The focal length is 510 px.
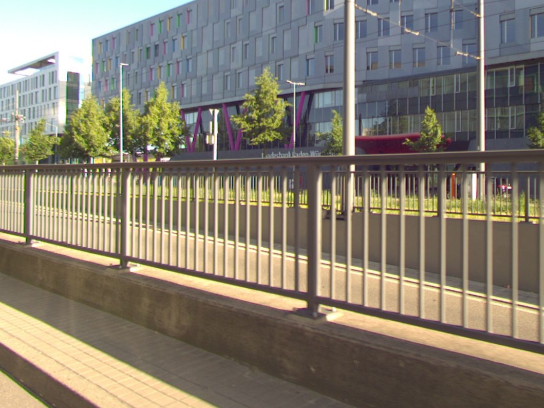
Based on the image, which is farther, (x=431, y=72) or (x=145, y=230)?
(x=431, y=72)

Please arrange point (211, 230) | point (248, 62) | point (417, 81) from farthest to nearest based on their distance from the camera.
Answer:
1. point (248, 62)
2. point (417, 81)
3. point (211, 230)

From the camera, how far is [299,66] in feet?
205

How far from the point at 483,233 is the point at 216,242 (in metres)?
7.64

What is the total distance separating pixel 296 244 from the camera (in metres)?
14.2

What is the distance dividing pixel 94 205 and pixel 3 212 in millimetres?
2874

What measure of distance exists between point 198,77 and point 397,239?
70629mm

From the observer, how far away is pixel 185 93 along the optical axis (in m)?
80.3

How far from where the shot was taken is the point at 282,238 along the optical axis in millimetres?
14563

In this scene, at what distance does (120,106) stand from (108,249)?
6209 cm

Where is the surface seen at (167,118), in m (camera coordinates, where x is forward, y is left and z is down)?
(65.73, 13.14, -10.54)

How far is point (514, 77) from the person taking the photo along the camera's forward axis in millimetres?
44466

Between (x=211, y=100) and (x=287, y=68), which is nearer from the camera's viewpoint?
(x=287, y=68)

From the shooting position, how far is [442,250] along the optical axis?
11.0 metres

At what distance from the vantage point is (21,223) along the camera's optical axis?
686 centimetres

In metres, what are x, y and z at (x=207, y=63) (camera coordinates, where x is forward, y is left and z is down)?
(76.22, 9.46, -20.39)

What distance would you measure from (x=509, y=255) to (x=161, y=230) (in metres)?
11.3

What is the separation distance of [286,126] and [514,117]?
22.8 metres

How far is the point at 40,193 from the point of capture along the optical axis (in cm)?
648

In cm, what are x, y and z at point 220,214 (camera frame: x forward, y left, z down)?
(1651, 159, 29)

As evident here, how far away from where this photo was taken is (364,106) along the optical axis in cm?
5690

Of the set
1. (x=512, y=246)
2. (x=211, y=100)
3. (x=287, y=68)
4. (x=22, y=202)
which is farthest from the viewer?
(x=211, y=100)

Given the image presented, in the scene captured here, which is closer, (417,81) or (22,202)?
(22,202)
